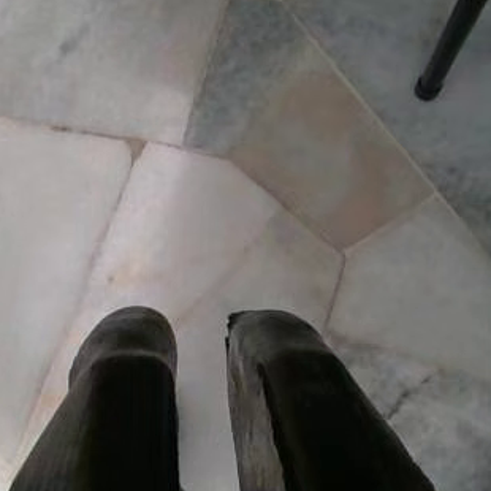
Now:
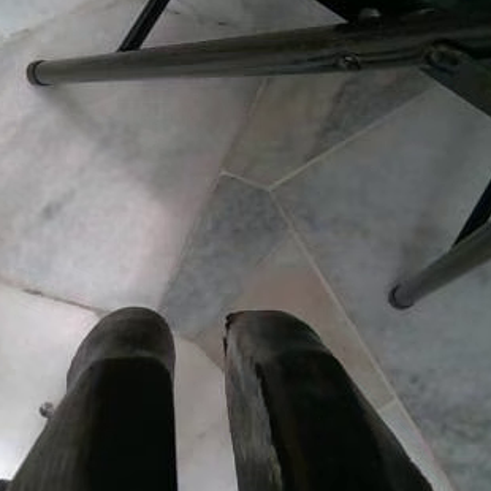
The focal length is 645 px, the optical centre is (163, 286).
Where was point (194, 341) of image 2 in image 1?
[225, 158]
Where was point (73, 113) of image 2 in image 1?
out of view
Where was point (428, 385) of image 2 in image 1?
[466, 175]
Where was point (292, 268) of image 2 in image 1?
[314, 75]
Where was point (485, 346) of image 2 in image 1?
out of view
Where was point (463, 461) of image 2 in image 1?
out of view
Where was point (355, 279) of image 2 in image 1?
[379, 78]
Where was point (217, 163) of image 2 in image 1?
out of view
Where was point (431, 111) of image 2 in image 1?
out of view
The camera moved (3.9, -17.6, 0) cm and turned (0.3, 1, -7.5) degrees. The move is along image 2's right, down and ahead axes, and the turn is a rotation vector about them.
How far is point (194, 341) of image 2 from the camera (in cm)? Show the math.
Same point in image 1: (225, 158)
Lens distortion: small
With the camera's turn undone = (225, 158) rotated by (-0.3, -1, 7.5) degrees = (230, 170)
Disparity in y = 170 - 341 = -171 px
Pixels from centre = 170 - 286 = -116 px
Depth = (focal length * move down - pixels from centre * move ahead) / disparity = (645 * (-17.6) - (-116) * 0) / (-171) = (-11352 - 0) / (-171) = -11352 / (-171) = 66.4 cm
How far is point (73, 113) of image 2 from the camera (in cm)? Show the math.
Same point in image 1: out of view, so can't triangulate
Depth: about 66.2 cm
